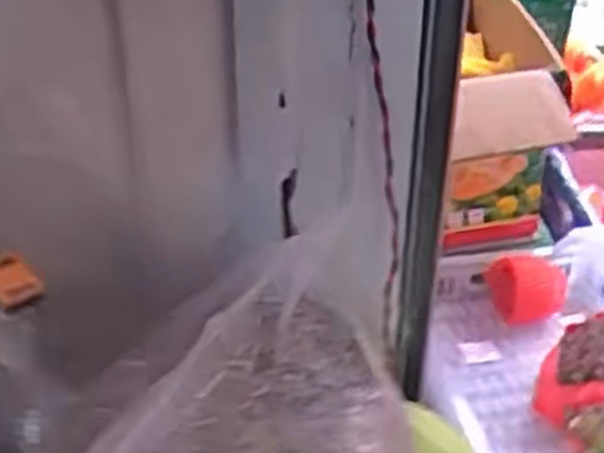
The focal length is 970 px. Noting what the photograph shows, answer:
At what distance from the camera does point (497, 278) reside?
52.65 inches

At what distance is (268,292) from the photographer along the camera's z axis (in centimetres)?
81.5

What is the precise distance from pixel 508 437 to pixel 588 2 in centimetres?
131.3

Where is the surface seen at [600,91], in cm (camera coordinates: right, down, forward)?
(54.5, -25.0, 172.5)

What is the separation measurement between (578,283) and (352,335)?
0.652 metres

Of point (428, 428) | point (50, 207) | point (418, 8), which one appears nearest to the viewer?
point (418, 8)

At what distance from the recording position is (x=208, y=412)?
0.731m

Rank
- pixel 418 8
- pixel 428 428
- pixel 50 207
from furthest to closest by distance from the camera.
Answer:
1. pixel 428 428
2. pixel 50 207
3. pixel 418 8

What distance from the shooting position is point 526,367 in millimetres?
1273

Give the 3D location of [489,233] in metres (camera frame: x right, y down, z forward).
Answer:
(0.270, 0.010, 1.380)

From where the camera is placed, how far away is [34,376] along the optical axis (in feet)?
2.692

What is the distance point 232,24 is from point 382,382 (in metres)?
0.300

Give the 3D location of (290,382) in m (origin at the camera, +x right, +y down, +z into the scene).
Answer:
(-0.007, 0.120, 0.758)

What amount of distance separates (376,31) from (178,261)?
262 millimetres

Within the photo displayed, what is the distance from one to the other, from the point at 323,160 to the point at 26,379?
0.297 metres

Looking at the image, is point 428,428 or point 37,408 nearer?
point 37,408

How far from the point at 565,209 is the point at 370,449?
34.54 inches

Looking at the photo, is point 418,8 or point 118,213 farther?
point 118,213

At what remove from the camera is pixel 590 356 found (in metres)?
1.124

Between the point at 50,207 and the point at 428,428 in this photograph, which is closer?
the point at 50,207

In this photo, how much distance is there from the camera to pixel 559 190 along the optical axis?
60.14 inches

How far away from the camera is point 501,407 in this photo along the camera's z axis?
1.161 meters

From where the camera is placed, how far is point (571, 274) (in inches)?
52.82
